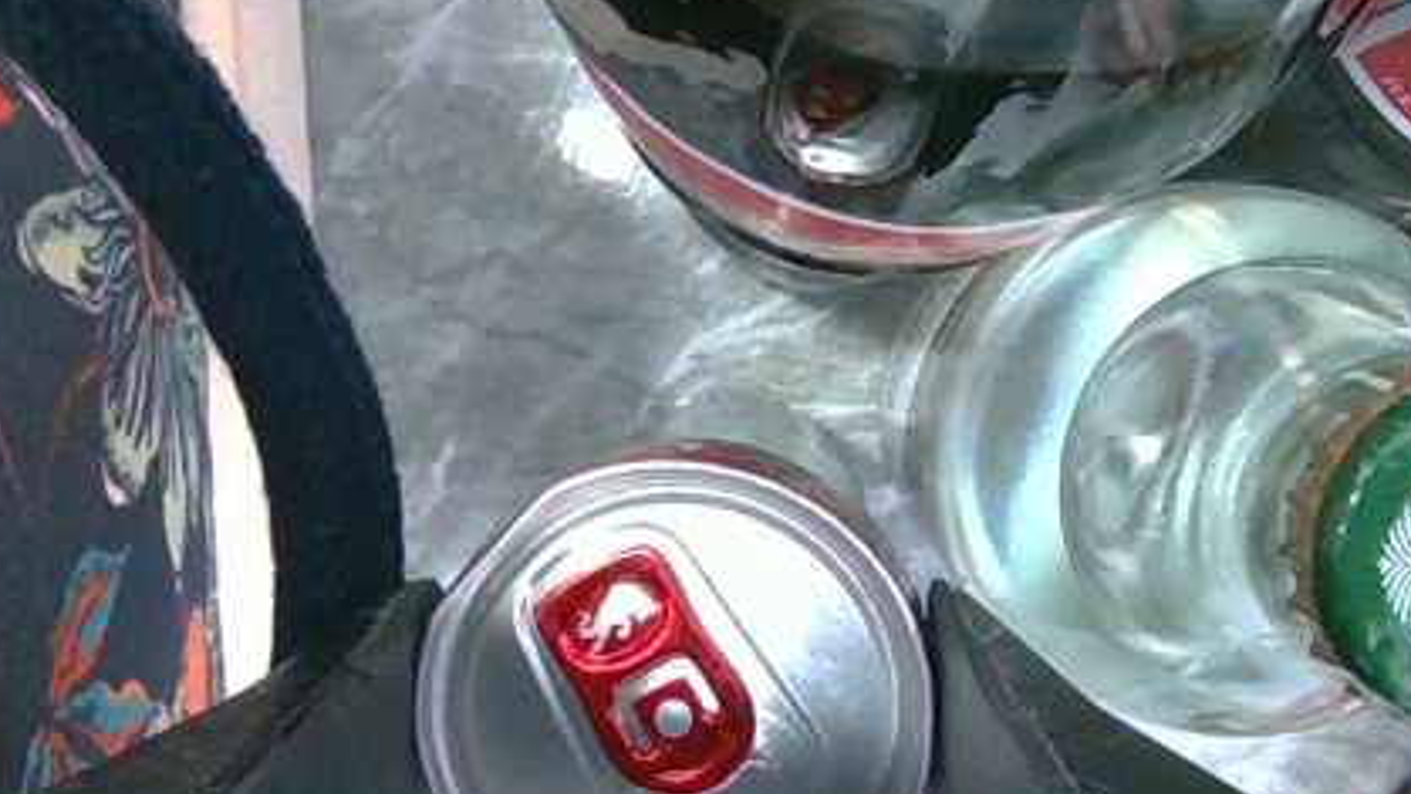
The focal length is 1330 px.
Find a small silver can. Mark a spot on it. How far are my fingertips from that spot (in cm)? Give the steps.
Where the fingertips would meet: pixel (680, 621), depth: about 14.9 cm
Small silver can: pixel (676, 697), depth: about 12.9 cm
Forward = object depth - fingertip depth = 12.9 - 14.9 = -2.0 cm
Right of the fingertips: about 0.0 cm
Down from the fingertips: about 0.5 cm
Total distance = sqrt(forward^2 + right^2 + down^2) = sqrt((-2.0)^2 + 0.0^2 + 0.5^2) = 2.1 cm
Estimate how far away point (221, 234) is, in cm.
10.0
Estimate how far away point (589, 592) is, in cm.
12.9
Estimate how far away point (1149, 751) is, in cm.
9.6
